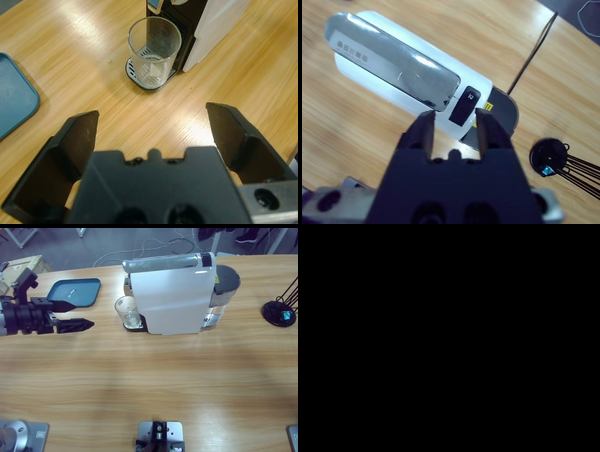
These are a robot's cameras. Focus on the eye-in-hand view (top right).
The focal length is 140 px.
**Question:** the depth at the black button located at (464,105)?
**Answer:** approx. 165 millimetres

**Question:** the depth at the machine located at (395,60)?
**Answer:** approx. 161 millimetres

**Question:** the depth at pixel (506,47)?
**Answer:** approx. 377 millimetres

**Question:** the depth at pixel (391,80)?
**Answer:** approx. 165 millimetres

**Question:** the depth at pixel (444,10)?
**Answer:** approx. 366 millimetres

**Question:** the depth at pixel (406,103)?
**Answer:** approx. 178 millimetres

